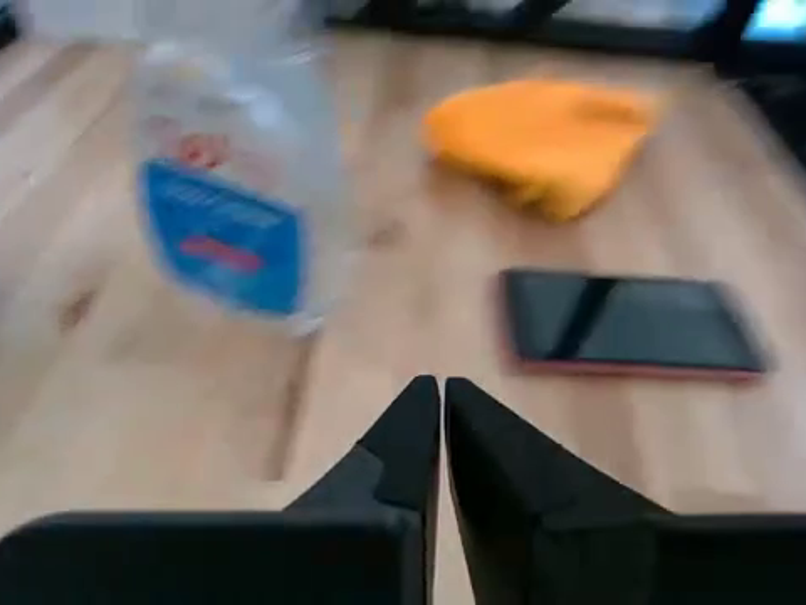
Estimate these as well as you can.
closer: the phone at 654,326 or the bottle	bottle
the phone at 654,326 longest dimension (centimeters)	15
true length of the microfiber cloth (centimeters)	15
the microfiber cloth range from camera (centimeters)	41
